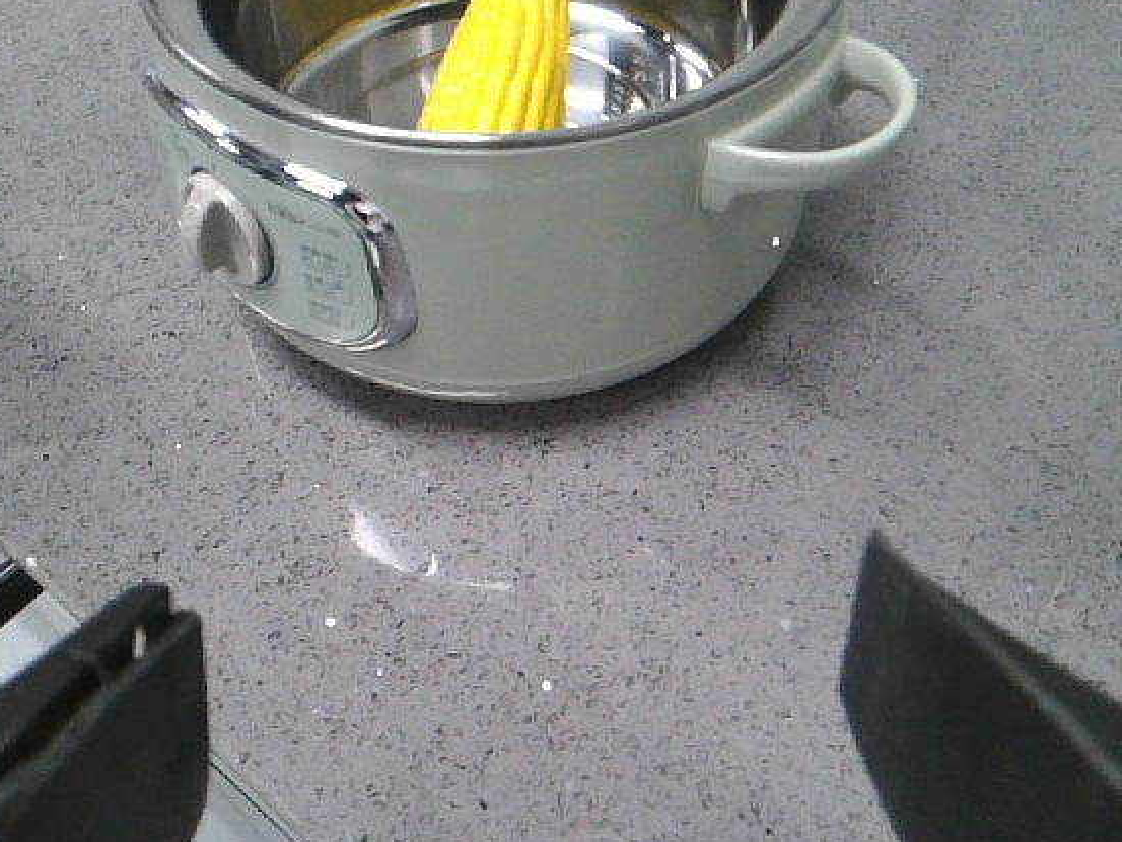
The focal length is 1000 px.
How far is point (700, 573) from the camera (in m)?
0.335
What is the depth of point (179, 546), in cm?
34.7
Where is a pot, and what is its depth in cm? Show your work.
Pixel: (548, 264)
Endpoints: (161, 156), (883, 156)
Apparent size = 883 - 161 = 722 px
True size ≈ 22.9 cm
Distance = focal length · true size / apparent size = 1000 · 22.9 / 722 = 31.7 cm
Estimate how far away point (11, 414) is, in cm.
38.5
